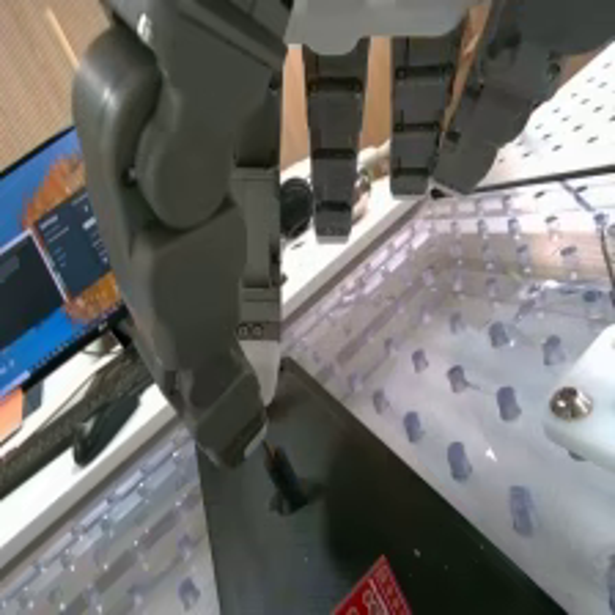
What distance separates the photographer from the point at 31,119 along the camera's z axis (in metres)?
2.210

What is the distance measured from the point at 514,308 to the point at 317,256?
0.533m

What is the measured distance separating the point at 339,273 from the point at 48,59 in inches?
98.36

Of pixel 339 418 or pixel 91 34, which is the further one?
pixel 91 34

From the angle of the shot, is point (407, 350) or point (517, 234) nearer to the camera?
point (407, 350)

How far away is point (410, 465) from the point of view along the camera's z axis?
0.137 meters

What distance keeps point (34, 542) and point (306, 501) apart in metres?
0.540

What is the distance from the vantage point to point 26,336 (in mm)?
818

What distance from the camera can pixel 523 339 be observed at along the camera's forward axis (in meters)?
0.151

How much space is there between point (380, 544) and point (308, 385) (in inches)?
3.74

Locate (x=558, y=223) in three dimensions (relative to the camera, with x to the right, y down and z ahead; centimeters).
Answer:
(13.3, -3.3, 20.1)

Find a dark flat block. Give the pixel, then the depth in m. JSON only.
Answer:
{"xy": [350, 501], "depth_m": 0.126}

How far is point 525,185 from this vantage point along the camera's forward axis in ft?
0.881

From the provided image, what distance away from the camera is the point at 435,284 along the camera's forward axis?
227 mm

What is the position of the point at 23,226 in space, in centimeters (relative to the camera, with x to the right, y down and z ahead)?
(-62.4, -13.0, 80.8)

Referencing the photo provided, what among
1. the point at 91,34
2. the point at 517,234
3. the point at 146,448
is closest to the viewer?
the point at 517,234

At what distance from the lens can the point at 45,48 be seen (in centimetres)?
220.5

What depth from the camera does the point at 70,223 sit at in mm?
823
